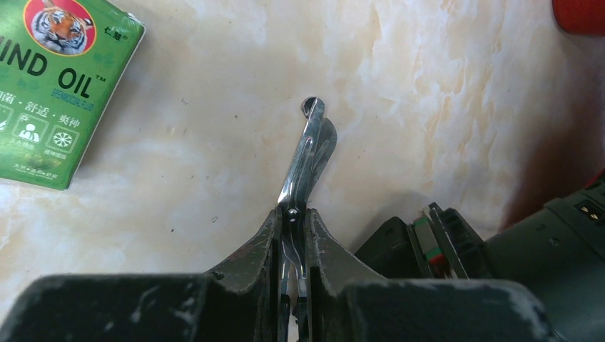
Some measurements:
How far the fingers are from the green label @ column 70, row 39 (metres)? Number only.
0.105
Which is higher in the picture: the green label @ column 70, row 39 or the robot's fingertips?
the green label @ column 70, row 39
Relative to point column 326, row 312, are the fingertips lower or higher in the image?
higher
